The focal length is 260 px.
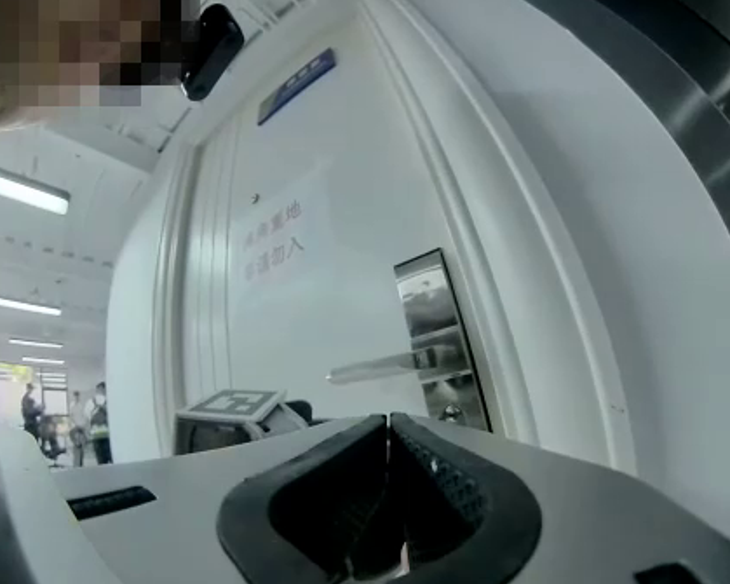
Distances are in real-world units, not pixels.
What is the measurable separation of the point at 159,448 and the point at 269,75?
4.013ft

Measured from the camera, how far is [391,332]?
33.6 cm

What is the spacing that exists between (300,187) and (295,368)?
341 millimetres

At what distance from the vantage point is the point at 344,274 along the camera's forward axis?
395 mm

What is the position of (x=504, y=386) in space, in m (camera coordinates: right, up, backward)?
(0.135, -0.093, -0.230)

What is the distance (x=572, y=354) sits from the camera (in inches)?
7.32

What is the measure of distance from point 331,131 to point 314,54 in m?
0.40

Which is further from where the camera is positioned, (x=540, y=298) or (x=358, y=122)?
(x=358, y=122)

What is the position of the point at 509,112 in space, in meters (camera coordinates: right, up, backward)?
(0.177, 0.222, -0.260)

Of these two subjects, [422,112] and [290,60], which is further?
[290,60]

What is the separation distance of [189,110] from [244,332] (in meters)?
1.57

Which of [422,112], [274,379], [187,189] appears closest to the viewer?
[422,112]

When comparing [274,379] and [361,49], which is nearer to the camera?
[274,379]

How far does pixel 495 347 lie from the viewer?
24.0cm

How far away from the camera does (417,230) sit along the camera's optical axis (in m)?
0.34

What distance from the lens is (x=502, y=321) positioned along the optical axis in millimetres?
238

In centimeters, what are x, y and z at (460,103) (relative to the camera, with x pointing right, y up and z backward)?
(12.3, 24.5, -28.5)

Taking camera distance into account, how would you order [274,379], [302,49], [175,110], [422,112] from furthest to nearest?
[175,110] → [302,49] → [274,379] → [422,112]

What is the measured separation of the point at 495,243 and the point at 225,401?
0.28 m

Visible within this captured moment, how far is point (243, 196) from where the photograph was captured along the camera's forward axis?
0.62m

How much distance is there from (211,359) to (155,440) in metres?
0.39

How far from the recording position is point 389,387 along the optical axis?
32.6 centimetres

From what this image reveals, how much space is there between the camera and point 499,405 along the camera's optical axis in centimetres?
23.2
